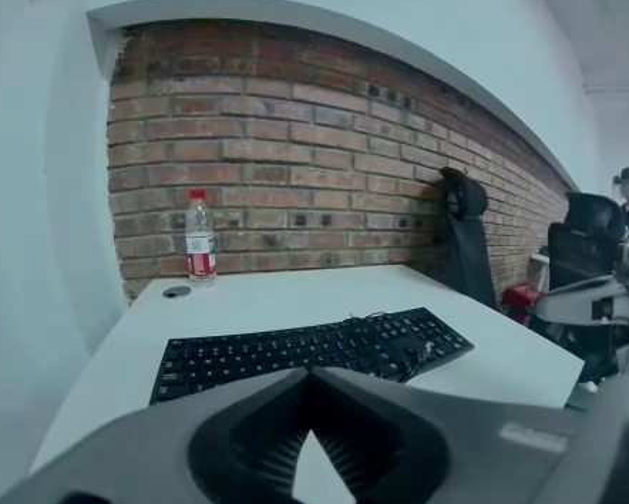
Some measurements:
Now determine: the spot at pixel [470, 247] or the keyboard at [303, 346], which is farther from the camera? the spot at pixel [470, 247]
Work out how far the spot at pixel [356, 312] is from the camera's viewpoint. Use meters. about 0.413 meters
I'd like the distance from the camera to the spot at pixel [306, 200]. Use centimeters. about 58.5 centimeters
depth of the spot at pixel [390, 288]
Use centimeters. about 53.9 centimeters
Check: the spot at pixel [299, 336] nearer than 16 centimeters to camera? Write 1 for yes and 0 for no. 0
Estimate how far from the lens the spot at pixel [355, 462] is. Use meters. about 0.067 meters
